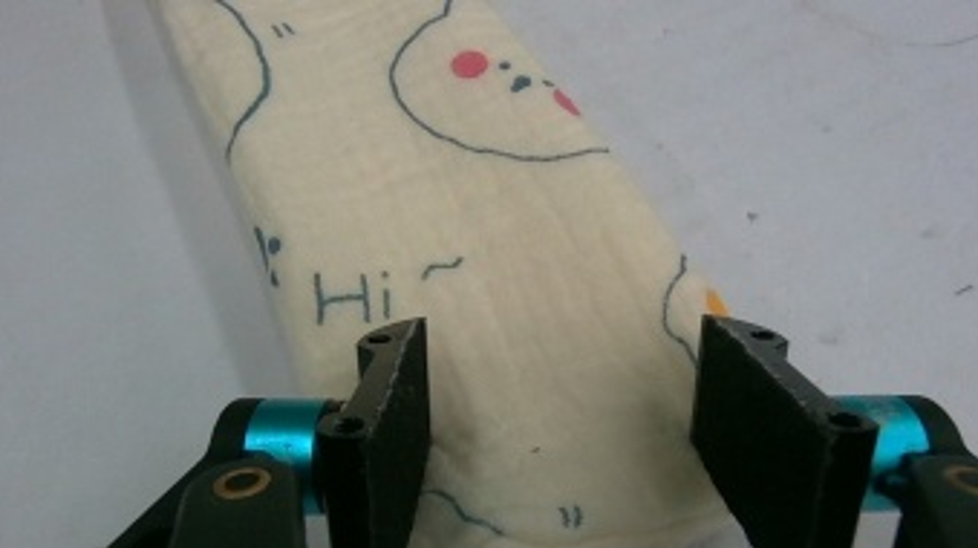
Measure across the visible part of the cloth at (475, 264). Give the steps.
Real span: about 6.4 cm
Edge pixels: (290, 334), (641, 202)
Span in pixels = sqrt((641 - 290)^2 + (334 - 202)^2) = 375 px
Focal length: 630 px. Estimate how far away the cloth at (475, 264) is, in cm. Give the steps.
Depth = focal length * real span / span in pixels = 630 * 6.4 / 375 = 10.8 cm
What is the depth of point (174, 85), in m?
0.16
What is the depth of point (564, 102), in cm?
12.7
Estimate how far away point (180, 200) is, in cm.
13.9
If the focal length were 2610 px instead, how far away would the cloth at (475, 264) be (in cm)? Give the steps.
Depth = focal length * real span / span in pixels = 2610 * 6.4 / 375 = 44.5 cm
